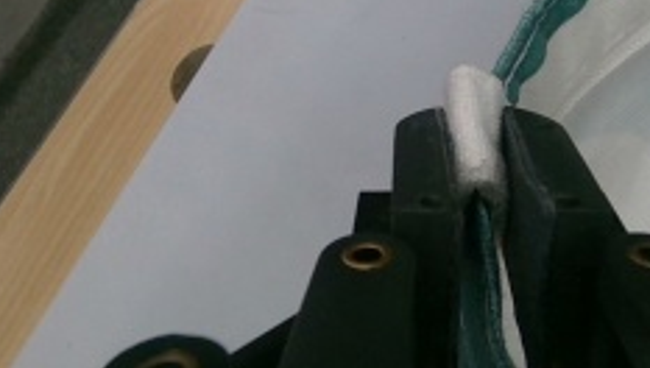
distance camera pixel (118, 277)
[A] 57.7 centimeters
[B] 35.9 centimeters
B

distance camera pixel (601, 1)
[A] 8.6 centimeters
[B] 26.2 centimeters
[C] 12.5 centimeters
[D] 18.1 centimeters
C

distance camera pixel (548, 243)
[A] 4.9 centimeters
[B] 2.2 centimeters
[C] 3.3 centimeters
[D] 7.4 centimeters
D

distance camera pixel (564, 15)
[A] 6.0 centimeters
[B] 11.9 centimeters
B

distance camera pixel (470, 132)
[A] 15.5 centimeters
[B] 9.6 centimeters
B

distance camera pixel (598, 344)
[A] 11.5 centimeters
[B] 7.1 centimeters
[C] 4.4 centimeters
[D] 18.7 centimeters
B

